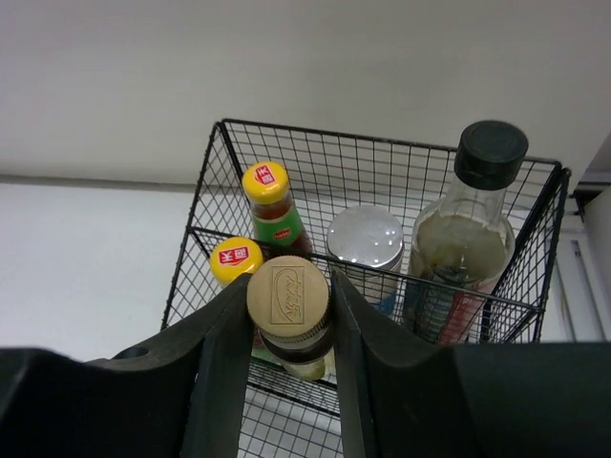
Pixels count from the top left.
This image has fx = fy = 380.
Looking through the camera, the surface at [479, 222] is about 22.2 centimeters away.
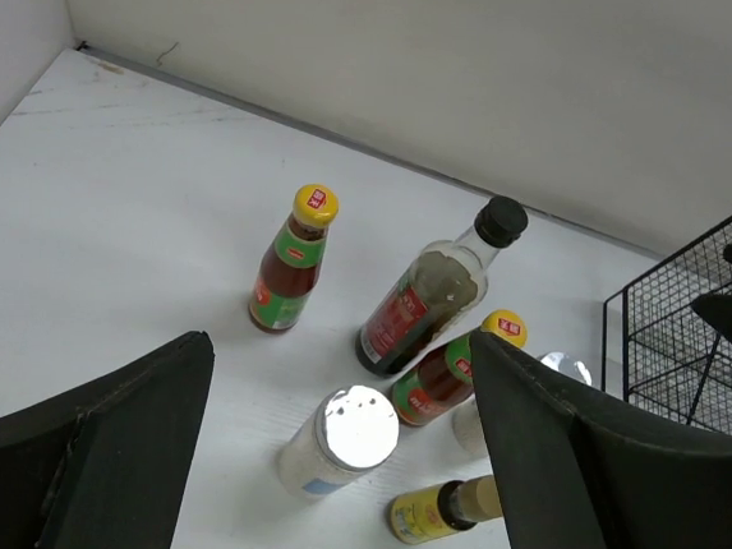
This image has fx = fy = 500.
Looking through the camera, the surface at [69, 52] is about 59.8 centimeters away.
